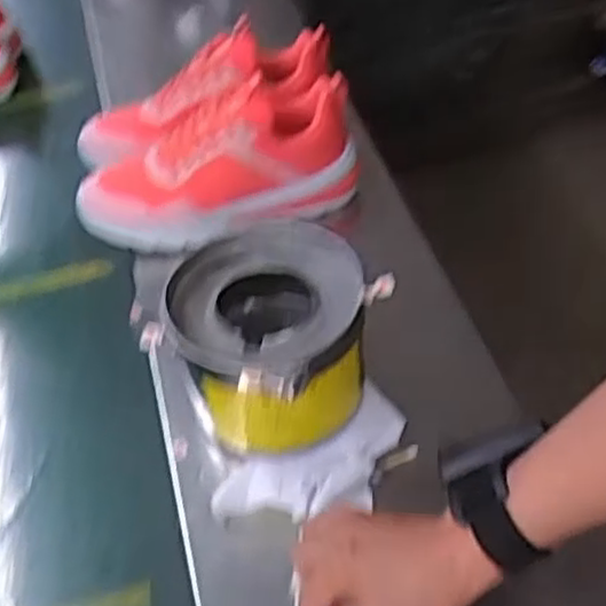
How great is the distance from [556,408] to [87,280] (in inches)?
47.81

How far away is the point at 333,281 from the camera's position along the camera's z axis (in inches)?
23.32

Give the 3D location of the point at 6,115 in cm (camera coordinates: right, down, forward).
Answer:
(-37.7, -23.8, 103.9)

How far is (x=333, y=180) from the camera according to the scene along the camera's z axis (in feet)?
2.556

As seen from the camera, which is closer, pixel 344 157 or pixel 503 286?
pixel 344 157

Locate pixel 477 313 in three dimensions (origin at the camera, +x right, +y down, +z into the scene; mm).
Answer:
(357, 22, 1710)

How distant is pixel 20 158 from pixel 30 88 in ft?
0.310

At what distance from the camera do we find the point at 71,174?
1037 mm

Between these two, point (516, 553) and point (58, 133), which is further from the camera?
point (58, 133)

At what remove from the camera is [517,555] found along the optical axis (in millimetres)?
436

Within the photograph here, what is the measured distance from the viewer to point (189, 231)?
0.772m

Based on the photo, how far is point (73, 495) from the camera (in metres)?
0.663

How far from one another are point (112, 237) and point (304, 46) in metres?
0.256

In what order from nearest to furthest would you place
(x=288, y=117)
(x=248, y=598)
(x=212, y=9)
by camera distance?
(x=248, y=598) < (x=288, y=117) < (x=212, y=9)

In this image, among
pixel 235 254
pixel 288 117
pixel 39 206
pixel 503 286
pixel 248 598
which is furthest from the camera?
pixel 503 286

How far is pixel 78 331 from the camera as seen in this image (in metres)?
0.757

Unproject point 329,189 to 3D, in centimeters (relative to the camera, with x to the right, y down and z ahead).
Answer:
(2.4, -10.7, 78.2)

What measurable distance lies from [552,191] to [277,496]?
1.283 meters

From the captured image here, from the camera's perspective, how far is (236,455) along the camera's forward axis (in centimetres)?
62.8

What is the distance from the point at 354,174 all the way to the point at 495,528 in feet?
1.391

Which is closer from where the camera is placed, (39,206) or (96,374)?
(96,374)

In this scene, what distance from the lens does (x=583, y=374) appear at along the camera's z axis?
69.42 inches

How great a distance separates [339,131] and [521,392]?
1.110 metres
